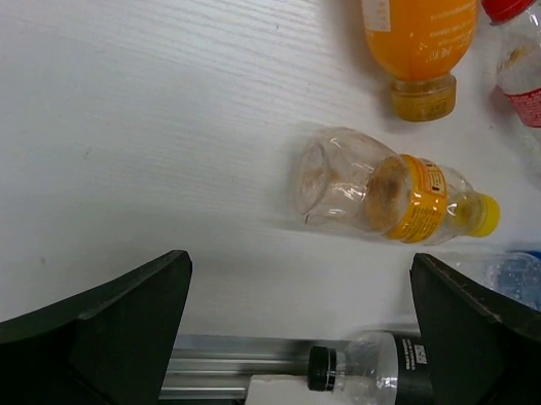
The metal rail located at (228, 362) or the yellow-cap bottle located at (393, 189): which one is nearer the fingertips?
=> the yellow-cap bottle
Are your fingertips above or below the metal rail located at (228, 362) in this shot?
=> above
